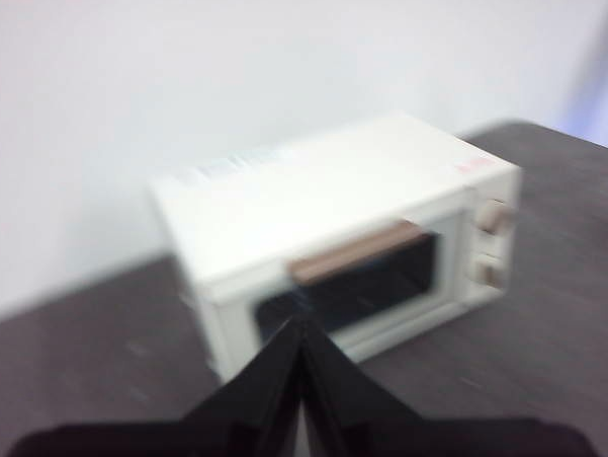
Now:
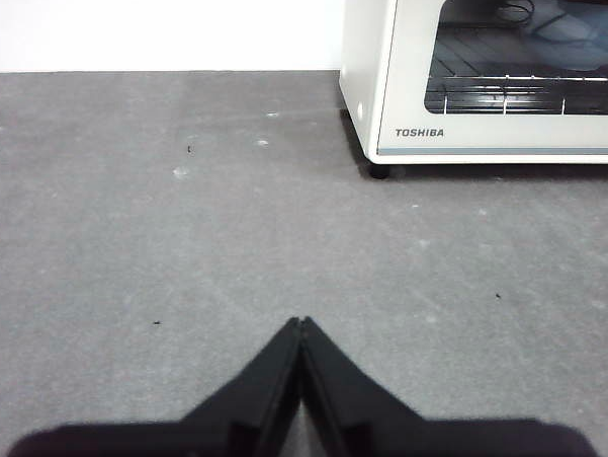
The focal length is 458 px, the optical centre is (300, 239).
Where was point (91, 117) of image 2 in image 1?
out of view
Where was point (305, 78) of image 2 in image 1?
[151, 279]
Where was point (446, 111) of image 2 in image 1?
hidden
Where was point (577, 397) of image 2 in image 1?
out of view
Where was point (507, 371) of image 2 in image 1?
out of view
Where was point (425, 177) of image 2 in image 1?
hidden
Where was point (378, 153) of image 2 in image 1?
hidden
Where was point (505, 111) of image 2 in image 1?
hidden
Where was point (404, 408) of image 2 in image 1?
on the gripper
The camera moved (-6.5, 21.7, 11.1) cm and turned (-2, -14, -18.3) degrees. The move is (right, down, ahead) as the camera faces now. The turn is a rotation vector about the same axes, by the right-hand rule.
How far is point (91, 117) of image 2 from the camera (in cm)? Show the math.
In image 1: out of view, so can't triangulate
Estimated depth: about 51.9 cm
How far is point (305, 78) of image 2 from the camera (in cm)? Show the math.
In image 1: (151, 279)
Lens distortion: small
With the camera's turn undone = (151, 279) rotated by (2, 14, 18.3) degrees = (264, 232)
Parallax in y = 232 - 78 = 154 px
Pixels from centre = 232 - 239 = -7 px
Depth = (focal length * move down - pixels from centre * move ahead) / parallax = (458 * 21.7 - (-7) * 11.1) / 154 = (9938.6 - (-77.7)) / 154 = 10016.3 / 154 = 65.0 cm
